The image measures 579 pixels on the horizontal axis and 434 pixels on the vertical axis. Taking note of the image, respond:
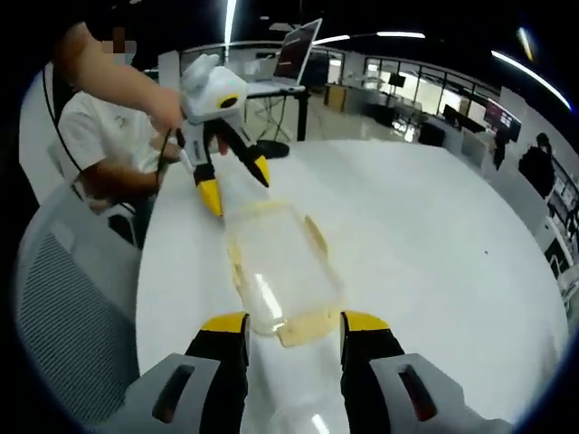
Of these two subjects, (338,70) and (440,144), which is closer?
(440,144)

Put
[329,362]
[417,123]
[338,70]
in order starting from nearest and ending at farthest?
[329,362] → [417,123] → [338,70]

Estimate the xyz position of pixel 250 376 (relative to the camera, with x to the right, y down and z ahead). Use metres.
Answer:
(-0.039, 0.143, 0.132)

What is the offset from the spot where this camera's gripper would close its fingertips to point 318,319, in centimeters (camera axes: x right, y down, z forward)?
(1.6, 4.4, 5.0)

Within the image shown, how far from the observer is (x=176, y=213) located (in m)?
0.280

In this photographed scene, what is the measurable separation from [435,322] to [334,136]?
3.033 m

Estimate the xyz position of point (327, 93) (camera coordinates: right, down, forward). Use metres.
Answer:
(0.873, -3.289, 4.013)

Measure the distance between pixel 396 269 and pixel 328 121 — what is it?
3.804 m

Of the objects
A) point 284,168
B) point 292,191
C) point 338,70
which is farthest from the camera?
point 338,70

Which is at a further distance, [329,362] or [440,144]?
[440,144]

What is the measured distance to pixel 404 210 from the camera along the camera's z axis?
0.315 meters

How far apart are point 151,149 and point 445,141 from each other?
4.305 metres

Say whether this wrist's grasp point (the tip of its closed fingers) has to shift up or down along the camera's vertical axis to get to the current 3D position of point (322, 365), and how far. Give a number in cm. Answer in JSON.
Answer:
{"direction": "down", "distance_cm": 8.0}

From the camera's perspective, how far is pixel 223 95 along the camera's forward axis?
17.2 cm

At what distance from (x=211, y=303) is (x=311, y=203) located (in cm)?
21.1

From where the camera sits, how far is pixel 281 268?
22.1 cm

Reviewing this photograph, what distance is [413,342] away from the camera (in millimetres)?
152

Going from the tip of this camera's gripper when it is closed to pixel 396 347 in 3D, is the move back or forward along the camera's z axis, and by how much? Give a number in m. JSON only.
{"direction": "back", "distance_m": 0.064}

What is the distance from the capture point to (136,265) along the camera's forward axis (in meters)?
0.212

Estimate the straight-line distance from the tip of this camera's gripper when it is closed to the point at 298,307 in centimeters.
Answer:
6.9

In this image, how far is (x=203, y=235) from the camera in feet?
0.824

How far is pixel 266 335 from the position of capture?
0.164 meters

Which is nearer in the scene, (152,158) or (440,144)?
(152,158)

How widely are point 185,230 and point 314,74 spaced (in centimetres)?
549.8

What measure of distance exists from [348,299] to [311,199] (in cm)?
17.9

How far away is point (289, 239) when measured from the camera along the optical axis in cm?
25.5

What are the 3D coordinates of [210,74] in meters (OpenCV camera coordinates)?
(-0.093, -0.169, 0.154)
